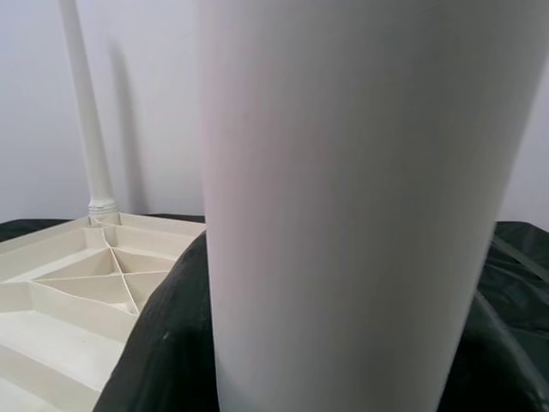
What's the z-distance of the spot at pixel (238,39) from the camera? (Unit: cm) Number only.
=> 4.7
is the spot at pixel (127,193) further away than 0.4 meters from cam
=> Yes.
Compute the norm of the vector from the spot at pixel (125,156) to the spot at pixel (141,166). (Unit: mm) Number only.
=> 36
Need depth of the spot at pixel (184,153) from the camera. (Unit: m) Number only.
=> 0.644
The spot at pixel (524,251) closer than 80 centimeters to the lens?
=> Yes.
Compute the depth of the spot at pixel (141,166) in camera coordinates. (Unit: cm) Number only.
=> 66.4
